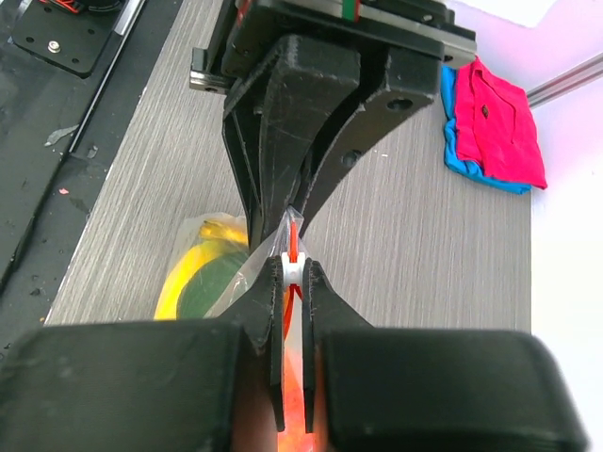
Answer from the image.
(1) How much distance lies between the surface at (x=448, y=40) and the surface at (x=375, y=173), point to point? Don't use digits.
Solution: forty-three centimetres
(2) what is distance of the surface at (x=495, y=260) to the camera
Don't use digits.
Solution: sixty-three centimetres
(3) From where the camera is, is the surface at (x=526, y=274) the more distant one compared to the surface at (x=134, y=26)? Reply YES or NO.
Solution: YES
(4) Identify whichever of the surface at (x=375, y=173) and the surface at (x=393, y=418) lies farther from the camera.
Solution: the surface at (x=375, y=173)
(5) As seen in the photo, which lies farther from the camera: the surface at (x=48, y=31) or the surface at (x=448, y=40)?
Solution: the surface at (x=48, y=31)
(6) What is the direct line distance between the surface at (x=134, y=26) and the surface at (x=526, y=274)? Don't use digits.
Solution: seventy-two centimetres
